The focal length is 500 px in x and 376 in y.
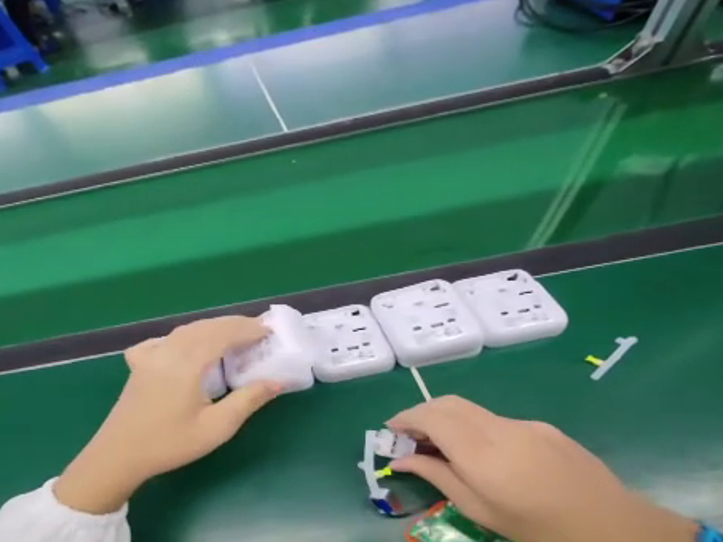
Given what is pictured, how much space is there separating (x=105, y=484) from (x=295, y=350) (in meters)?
0.152

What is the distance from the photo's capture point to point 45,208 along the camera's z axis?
1.848ft

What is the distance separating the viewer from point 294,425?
1.218 feet

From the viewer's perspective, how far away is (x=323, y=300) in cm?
43.6

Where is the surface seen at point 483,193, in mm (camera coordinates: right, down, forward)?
(168, -143, 847)

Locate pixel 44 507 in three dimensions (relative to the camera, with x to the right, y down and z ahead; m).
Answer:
(-0.166, 0.167, 0.216)

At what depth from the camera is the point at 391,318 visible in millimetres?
401

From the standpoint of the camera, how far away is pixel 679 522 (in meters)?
0.266

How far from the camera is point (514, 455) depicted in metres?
0.260

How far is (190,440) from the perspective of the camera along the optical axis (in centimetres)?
24.7

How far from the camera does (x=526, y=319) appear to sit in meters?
0.410

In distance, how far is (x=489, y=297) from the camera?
0.422m

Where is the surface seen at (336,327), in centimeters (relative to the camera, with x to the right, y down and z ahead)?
(-2.1, 6.1, 40.5)
